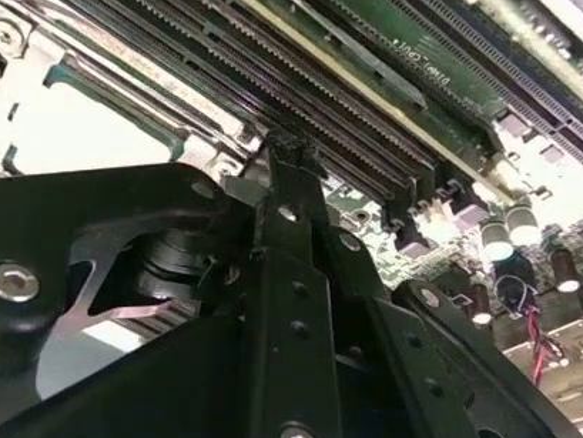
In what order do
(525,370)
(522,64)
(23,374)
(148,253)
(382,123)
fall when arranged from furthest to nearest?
(525,370), (382,123), (522,64), (148,253), (23,374)

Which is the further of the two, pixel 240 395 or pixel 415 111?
pixel 415 111

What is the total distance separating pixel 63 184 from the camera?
0.296 feet

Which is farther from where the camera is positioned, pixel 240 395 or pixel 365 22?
pixel 365 22

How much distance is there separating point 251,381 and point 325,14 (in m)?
0.09

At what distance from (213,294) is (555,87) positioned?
0.09 meters

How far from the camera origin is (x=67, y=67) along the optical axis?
0.15 meters

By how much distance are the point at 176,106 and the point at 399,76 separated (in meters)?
0.06

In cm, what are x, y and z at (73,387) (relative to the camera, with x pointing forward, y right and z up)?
(6.5, -2.6, -2.0)

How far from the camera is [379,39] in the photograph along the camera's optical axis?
0.449 feet

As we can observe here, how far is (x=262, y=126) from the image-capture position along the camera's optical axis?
0.515 ft

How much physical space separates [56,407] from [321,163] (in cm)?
11.3

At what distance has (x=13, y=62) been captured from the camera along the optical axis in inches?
5.68

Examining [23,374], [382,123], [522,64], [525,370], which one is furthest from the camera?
[525,370]

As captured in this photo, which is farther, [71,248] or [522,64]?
[522,64]

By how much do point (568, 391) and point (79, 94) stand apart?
17.5 centimetres

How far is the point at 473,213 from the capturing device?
5.91 inches

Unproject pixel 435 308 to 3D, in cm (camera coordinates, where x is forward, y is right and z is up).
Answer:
(11.6, 2.9, -1.8)

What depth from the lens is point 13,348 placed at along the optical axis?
6.6 cm

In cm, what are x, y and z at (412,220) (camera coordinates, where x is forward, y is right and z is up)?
(16.0, 3.3, 0.0)

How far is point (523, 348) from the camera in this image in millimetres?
193

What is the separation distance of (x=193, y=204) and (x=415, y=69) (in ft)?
0.23

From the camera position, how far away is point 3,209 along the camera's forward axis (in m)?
0.08
